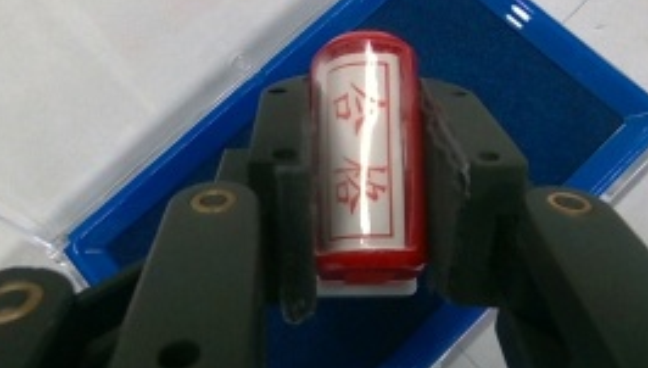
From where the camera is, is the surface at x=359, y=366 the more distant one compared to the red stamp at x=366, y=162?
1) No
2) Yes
2)
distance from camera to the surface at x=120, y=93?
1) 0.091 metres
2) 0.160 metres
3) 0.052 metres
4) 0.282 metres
2)
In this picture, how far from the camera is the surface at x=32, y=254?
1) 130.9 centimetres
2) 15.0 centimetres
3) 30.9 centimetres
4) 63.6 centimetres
2)
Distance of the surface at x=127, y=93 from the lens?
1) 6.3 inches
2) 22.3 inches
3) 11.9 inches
1)
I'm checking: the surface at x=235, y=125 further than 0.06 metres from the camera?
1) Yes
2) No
1)
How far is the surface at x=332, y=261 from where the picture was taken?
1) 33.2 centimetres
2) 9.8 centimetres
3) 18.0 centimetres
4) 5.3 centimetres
2)
